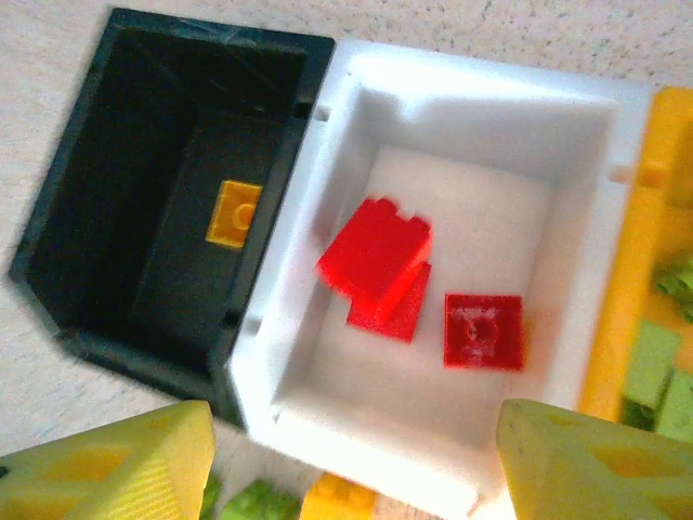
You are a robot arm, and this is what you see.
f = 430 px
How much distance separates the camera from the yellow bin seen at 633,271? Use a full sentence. The yellow bin seen at 633,271 sits 13.9 cm from the camera.
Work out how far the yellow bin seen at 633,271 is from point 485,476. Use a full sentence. From the yellow bin seen at 633,271 to point 485,476 it is 10.0 cm.
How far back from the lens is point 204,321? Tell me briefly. The distance between the lens and point 204,321 is 25.0 cm.
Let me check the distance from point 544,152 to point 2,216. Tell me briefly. The straight-line distance between point 544,152 and point 2,216 is 35.4 cm.
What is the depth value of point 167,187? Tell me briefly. The camera depth at point 167,187 is 26.4 cm.
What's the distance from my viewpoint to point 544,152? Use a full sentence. From where the picture was taken, point 544,152 is about 19.2 cm away.
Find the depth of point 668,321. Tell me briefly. Measured from the camera, point 668,321 is 19.9 cm away.
